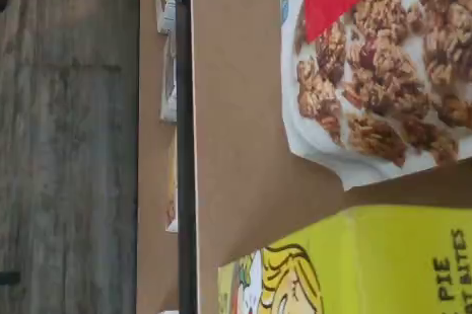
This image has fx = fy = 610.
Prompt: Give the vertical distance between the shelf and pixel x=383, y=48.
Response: 9.1 centimetres

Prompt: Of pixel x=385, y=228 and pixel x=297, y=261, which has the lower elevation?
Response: pixel x=297, y=261

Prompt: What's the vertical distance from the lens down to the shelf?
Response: 28.8 centimetres

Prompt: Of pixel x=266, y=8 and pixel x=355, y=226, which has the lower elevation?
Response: pixel x=266, y=8

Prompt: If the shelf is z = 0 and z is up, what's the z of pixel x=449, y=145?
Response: 8.5 centimetres

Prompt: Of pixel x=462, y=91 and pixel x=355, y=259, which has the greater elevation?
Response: pixel x=355, y=259

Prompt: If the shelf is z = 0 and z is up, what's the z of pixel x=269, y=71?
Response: 0.0 centimetres

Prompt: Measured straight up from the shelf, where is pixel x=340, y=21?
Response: 7.1 centimetres

